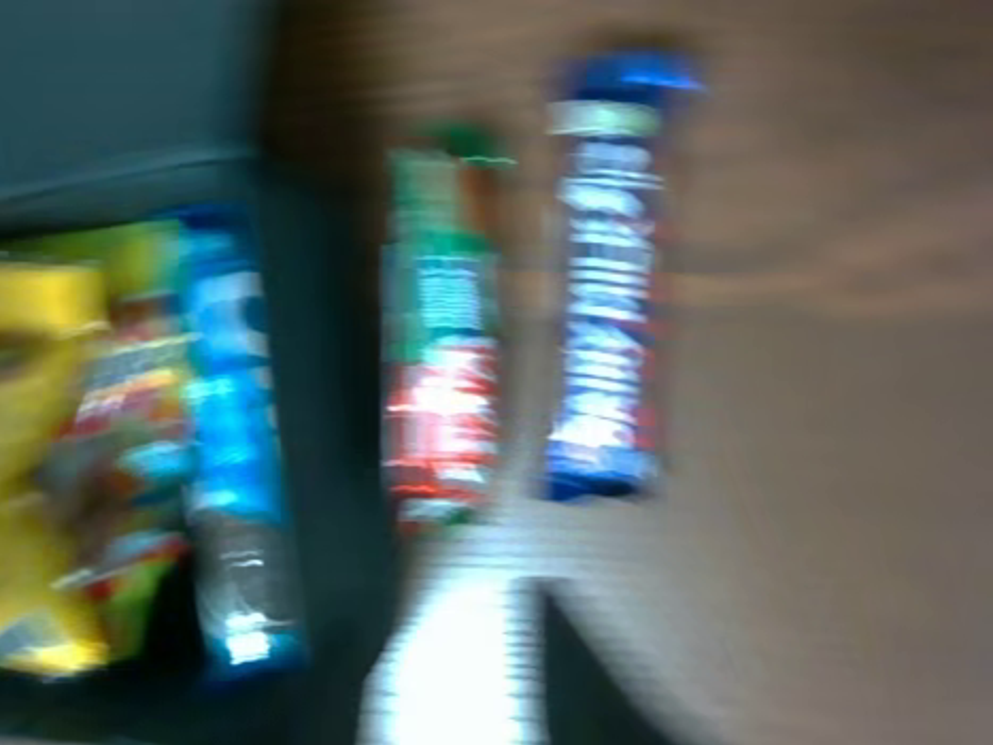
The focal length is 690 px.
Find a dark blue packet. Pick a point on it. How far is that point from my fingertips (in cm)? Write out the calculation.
Where the fingertips would meet: pixel (442, 633), depth ≈ 9.5 cm
Dark blue packet: pixel (613, 116), depth ≈ 21.2 cm
Forward = object depth - fingertip depth = 21.2 - 9.5 = 11.7 cm
Right of the fingertips ≈ 5.2 cm
Down from the fingertips ≈ -11.6 cm
Total distance = √(forward² + right² + down²) = √(11.7² + 5.2² + (-11.6)²) = 17.3 cm
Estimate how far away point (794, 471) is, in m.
0.23
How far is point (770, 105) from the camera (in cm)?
22.2
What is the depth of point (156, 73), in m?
0.20
